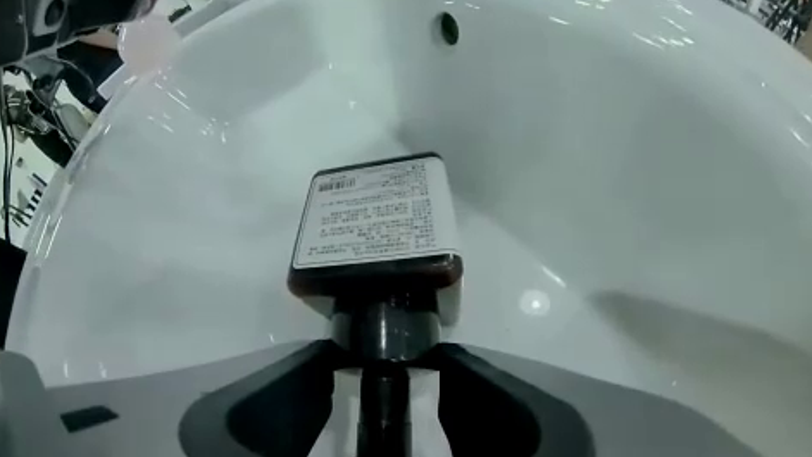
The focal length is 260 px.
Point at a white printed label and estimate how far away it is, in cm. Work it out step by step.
Position in the image: (381, 212)
Opposite edges: (304, 220), (450, 204)
Size in pixels = √((450 - 304)² + (220 - 204)²) = 147 px
Physical size ≈ 5.6 cm
Distance from the camera = focal length × physical size / size in pixels = 260 × 5.6 / 147 = 9.9 cm
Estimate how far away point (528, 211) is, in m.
0.145
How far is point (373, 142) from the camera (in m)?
0.236
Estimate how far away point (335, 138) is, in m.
0.248
